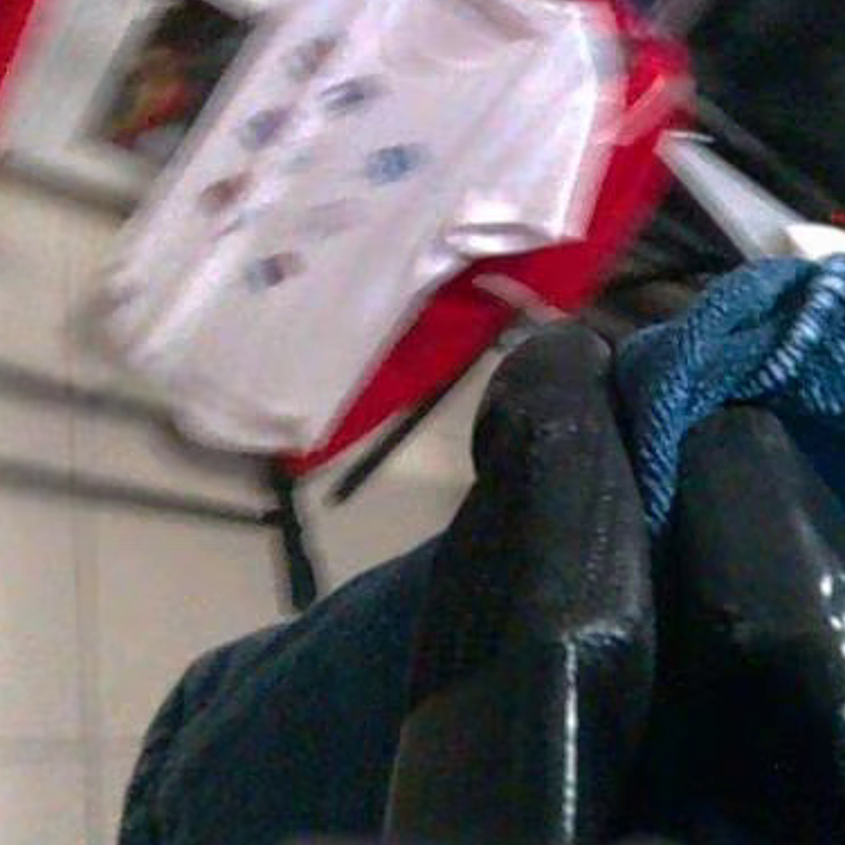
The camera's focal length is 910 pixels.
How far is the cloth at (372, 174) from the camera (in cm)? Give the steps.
True size ≈ 33.1 cm
Edge pixels: (220, 100), (523, 249)
Apparent size = √((523 - 220)² + (249 - 100)²) = 338 px
Depth = focal length × true size / apparent size = 910 × 33.1 / 338 = 89.1 cm
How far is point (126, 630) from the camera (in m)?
0.885
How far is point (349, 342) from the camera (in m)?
0.927
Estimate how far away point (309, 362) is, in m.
0.936
